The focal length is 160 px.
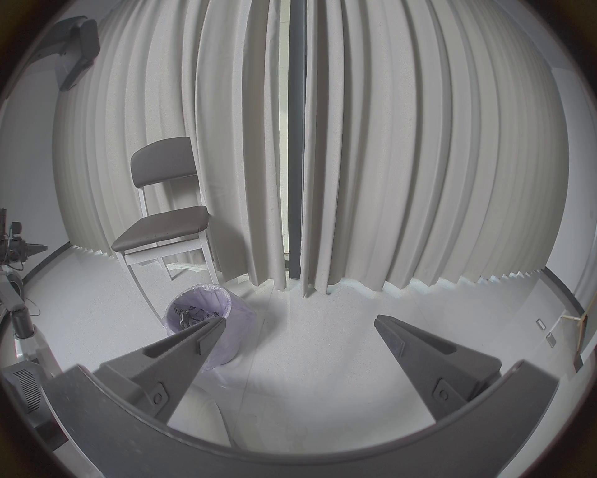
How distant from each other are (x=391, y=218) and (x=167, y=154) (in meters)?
1.095

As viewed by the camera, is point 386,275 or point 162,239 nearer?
point 162,239

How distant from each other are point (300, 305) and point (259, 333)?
0.797 ft

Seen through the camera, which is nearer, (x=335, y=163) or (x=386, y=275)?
(x=335, y=163)

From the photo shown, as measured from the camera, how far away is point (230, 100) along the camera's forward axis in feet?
1.702

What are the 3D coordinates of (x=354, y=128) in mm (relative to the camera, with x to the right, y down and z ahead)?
(211, -423, 515)

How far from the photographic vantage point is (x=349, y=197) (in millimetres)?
645

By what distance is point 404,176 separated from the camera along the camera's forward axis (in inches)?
21.51

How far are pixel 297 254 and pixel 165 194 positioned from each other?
86.2 centimetres

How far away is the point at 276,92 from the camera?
441 mm

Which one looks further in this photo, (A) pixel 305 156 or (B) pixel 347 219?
(B) pixel 347 219

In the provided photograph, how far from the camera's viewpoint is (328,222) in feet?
2.073

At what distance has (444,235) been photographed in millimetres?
669

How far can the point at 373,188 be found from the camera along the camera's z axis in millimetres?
645

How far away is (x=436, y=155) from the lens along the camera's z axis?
1.609 ft

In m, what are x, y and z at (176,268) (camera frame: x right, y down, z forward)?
(-0.866, 0.201, 0.968)

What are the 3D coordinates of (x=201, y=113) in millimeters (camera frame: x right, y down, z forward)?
(-395, -516, 489)

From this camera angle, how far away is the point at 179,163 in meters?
0.634

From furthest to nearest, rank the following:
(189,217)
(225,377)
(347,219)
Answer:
(347,219)
(189,217)
(225,377)

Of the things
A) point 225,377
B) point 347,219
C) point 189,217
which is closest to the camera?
point 225,377

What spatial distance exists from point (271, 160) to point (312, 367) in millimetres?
769

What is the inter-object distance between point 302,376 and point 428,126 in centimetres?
107.0

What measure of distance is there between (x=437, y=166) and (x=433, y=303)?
0.724m
